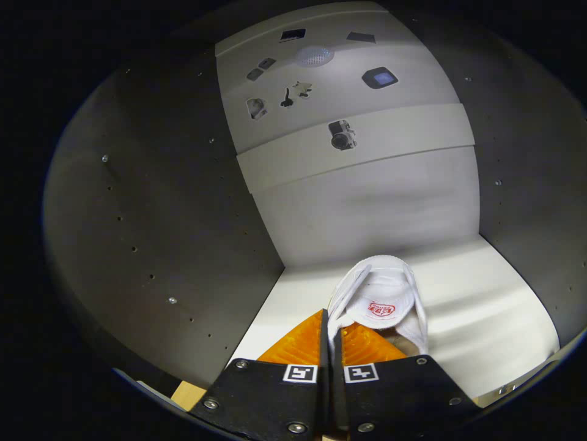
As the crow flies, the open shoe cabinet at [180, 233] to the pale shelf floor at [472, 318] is 29 cm.
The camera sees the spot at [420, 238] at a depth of 24 cm.
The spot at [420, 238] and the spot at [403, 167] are 12 cm apart.
